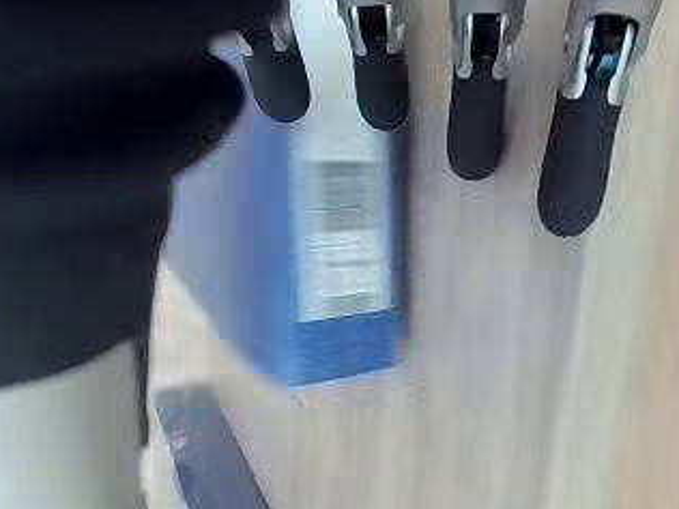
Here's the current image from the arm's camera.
Looking through the camera, the folder seen at 306,258 is about 165 mm away.
Looking through the camera, the spot at 347,434 is about 230 mm away.
Looking through the camera, the spot at 454,467 is about 170 mm away.
Looking through the camera, the spot at 445,404 is about 172 mm away.
